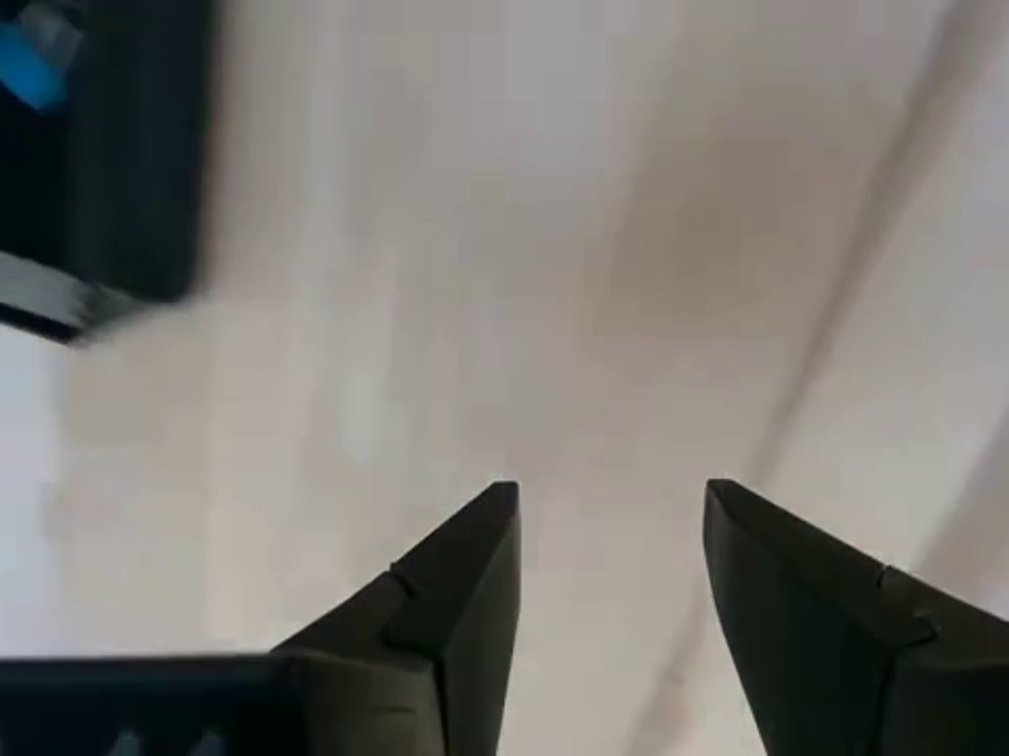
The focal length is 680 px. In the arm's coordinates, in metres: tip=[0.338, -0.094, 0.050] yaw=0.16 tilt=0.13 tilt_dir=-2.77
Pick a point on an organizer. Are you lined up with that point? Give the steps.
Organizer: at (45, 160)
Where the gripper would land: (616, 374)
Gap right in the picture: about -0.138 m
Gap up in the picture: about 0.050 m
Picture right, in the arm's axes = (cos(yaw), sin(yaw)) = (cos(0.16), sin(0.16)) = (0.987, 0.159)
Picture up, in the arm's axes = (-sin(yaw), cos(yaw)) = (-0.159, 0.987)
Move = gap right * picture right + gap up * picture up = -0.138 * (0.987, 0.159) + 0.050 * (-0.159, 0.987) = (-0.144, 0.027) m
New position = tip + move = (0.338, -0.094) + (-0.144, 0.027) = (0.194, -0.067) m
Length of the move = sqrt((-0.144)^2 + 0.027^2) = 0.147 m
Lined up (within 0.02 m)? 0.147 >= 0.02, so no
